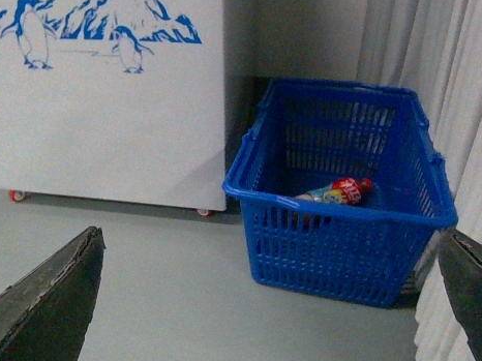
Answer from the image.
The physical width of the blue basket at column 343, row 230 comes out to 328 millimetres.
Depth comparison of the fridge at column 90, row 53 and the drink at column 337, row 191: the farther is the drink.
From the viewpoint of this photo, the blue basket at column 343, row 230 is 647 millimetres away.
